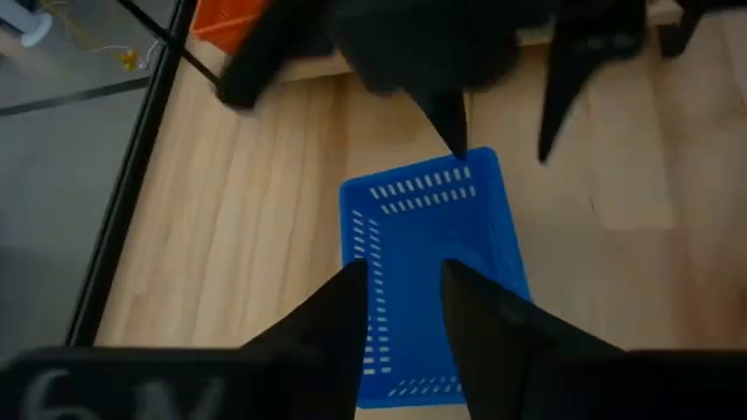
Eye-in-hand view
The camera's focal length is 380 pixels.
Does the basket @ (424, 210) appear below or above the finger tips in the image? above
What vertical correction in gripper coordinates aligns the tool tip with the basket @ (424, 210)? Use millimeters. down 48
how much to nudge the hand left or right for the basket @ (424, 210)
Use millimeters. right 28
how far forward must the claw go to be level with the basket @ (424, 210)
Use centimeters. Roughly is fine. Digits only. 20
